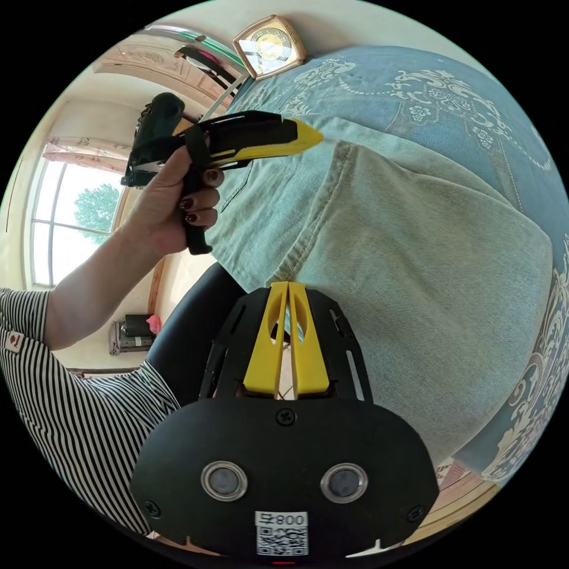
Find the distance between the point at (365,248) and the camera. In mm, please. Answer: 166 millimeters.
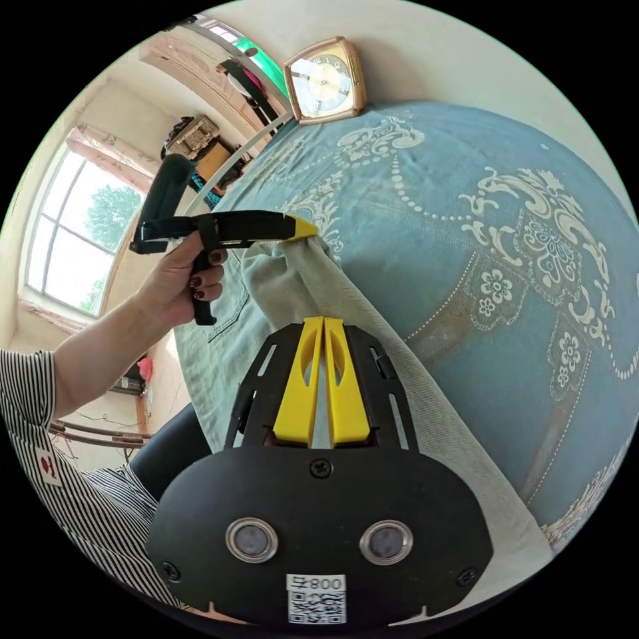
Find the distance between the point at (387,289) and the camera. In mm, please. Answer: 208 millimeters.
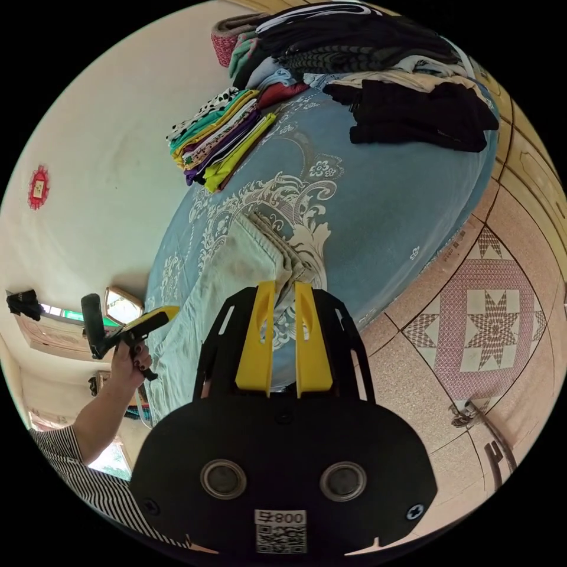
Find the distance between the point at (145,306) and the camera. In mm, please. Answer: 989 millimeters.
